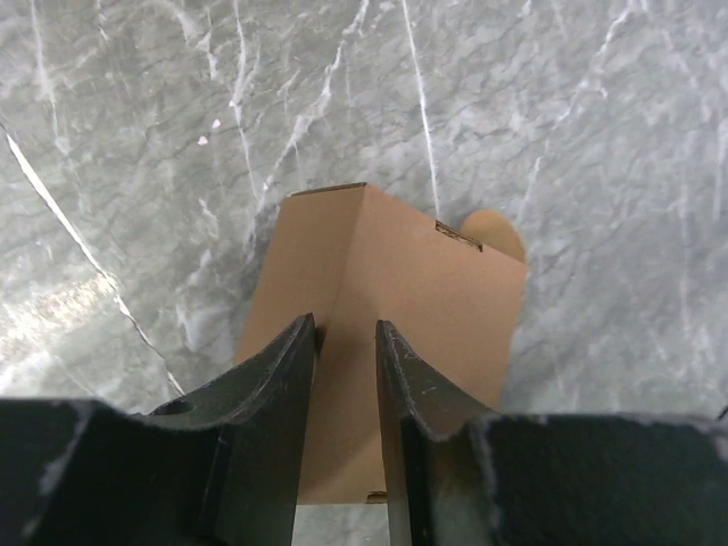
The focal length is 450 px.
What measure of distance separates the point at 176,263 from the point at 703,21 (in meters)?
0.451

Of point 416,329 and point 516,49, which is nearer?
point 416,329

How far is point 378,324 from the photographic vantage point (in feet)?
0.480

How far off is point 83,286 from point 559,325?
275 millimetres

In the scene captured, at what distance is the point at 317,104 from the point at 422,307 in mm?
135

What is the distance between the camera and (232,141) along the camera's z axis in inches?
8.51

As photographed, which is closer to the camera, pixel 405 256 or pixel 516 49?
pixel 405 256

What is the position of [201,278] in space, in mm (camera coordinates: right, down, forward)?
(-76, 1, 210)

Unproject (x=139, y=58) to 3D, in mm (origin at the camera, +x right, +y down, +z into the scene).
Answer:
(-102, -99, 201)

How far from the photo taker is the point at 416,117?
25.7cm

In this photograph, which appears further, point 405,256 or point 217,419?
point 405,256

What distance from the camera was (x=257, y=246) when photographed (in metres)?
0.220

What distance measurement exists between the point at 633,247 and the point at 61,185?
1.171ft

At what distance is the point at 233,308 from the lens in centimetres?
21.5

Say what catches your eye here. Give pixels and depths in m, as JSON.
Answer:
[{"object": "paper box", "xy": [422, 284], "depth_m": 0.156}]

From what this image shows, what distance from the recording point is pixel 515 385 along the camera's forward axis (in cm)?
28.1

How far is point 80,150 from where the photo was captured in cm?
19.1

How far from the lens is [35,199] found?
0.605 feet
